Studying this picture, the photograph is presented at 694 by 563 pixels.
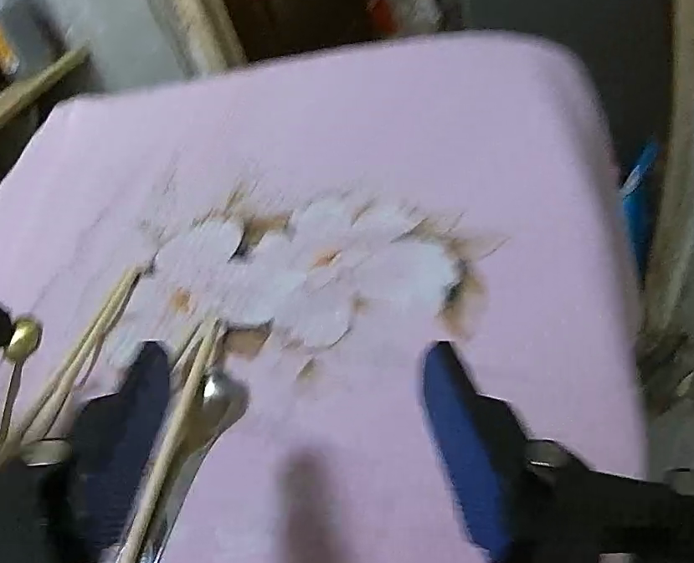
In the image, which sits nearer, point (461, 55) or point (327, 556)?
point (327, 556)

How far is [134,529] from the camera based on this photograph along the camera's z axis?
0.15 meters

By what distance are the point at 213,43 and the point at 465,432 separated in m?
0.75

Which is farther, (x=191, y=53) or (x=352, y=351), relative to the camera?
(x=191, y=53)

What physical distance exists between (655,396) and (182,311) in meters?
1.00

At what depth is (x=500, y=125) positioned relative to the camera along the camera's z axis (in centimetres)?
25.3

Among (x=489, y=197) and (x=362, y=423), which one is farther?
(x=489, y=197)

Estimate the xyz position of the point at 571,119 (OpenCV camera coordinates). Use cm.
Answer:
(11.9, -8.1, 24.1)

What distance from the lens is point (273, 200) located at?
270 millimetres

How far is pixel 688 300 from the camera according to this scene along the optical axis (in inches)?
31.60

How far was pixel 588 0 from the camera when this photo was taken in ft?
2.60

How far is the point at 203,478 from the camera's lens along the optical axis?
16.1cm

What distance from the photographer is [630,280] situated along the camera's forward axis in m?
0.19

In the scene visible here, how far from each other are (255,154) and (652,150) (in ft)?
2.97

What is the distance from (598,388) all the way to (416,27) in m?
1.50

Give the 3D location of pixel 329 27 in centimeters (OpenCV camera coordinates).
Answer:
(-4.1, -76.2, 141.8)

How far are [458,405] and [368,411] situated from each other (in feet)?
0.24

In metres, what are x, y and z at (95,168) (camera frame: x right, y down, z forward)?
(-0.194, -0.085, 0.356)

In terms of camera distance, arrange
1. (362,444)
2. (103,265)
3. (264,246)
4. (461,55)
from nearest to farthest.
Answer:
(362,444) → (264,246) → (103,265) → (461,55)

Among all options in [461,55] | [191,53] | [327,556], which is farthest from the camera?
[191,53]

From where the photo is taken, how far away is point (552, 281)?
0.18 metres

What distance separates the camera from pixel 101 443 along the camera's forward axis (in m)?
0.08

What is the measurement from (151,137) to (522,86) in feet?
0.88
